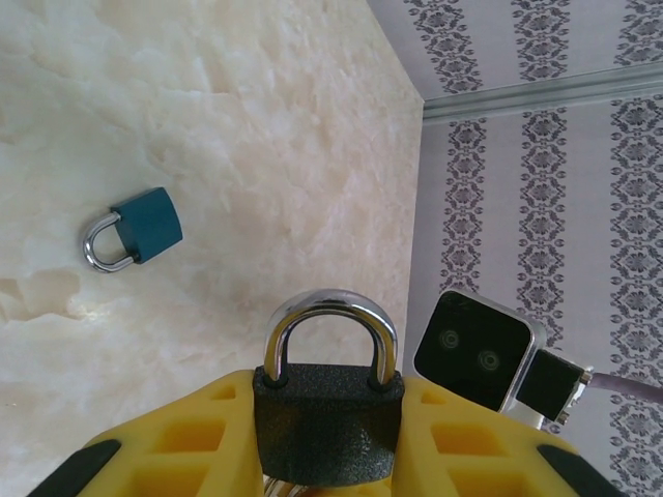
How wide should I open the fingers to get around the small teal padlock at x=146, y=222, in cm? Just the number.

3.6

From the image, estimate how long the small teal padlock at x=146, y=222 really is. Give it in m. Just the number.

0.059

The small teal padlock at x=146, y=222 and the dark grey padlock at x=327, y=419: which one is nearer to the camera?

dark grey padlock

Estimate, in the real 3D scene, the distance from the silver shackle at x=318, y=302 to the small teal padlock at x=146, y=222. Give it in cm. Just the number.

19.6

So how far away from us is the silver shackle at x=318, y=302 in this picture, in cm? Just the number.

7.8

